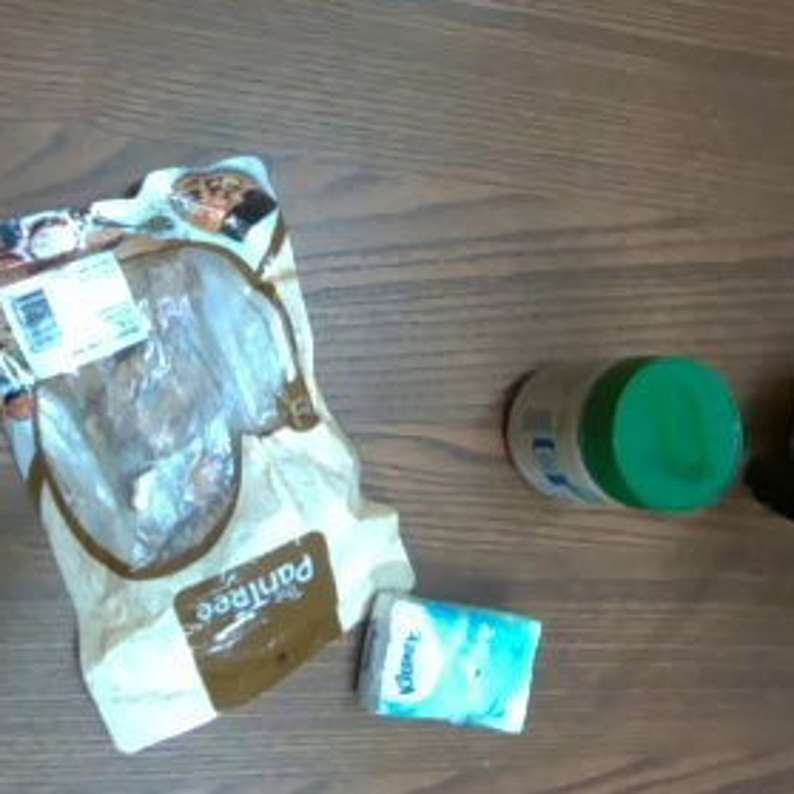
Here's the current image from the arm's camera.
Query: Is a small rightward camera yaw a good way to centre the jar?
Result: Yes
Query: Would pulling the jar to the left bring it closer to the centre of the photo?
Result: Yes
